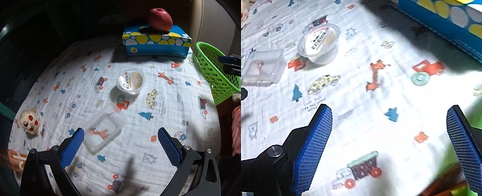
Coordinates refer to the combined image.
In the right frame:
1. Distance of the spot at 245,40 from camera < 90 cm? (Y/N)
Y
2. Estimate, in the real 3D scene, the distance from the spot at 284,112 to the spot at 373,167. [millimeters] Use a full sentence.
A string stretched from the spot at 284,112 to the spot at 373,167 would measure 154 mm.
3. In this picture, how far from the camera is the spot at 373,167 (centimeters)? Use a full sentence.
The range from the camera to the spot at 373,167 is 21.8 cm.
